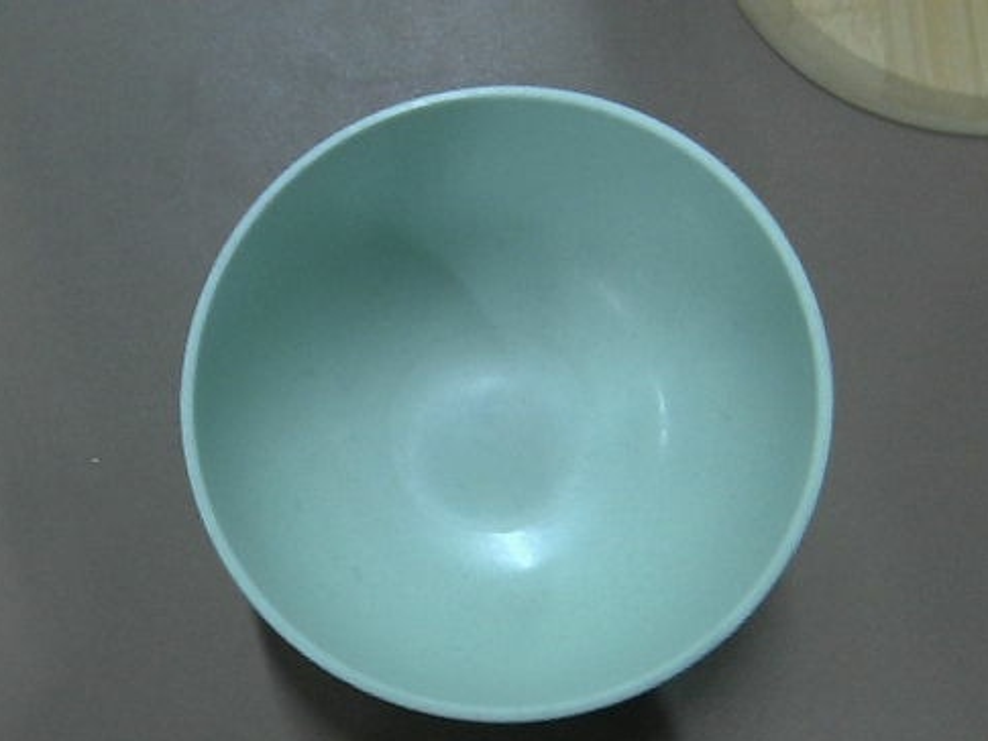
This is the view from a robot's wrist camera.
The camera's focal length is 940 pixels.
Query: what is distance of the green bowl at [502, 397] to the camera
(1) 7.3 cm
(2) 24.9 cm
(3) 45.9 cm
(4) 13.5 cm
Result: 2
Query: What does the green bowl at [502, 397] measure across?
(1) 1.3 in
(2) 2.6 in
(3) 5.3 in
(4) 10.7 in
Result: 3
